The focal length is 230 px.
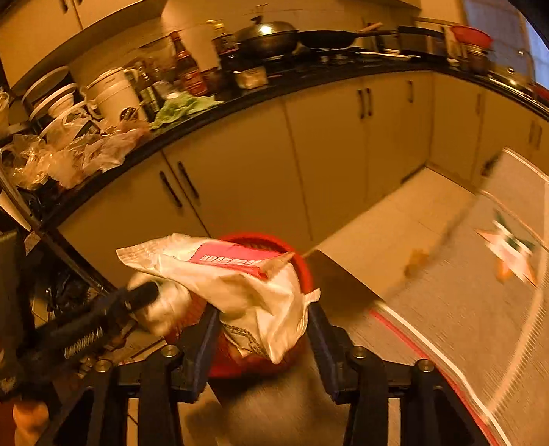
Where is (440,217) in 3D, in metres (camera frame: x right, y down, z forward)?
(0.967, -0.055, 1.097)

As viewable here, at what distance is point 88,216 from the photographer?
49.6cm

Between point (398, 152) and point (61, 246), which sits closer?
point (61, 246)

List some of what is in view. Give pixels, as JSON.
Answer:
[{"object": "grey-clothed table", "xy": [492, 307]}]

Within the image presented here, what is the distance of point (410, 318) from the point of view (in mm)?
147

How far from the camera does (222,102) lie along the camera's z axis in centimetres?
56.2

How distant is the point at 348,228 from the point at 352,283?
0.788 m

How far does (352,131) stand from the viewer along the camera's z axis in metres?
0.872

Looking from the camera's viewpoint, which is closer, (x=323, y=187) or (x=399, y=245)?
(x=323, y=187)

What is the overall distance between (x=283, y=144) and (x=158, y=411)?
770 mm

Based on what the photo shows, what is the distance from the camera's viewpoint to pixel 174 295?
0.593 ft

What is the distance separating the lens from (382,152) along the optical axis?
3.465ft

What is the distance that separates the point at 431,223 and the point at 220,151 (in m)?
1.141

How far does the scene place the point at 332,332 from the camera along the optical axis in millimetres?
85

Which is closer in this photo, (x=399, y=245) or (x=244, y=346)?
(x=244, y=346)

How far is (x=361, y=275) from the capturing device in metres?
0.984

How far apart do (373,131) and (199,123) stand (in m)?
0.767

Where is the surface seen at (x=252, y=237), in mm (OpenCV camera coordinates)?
(-33, 22, 341)
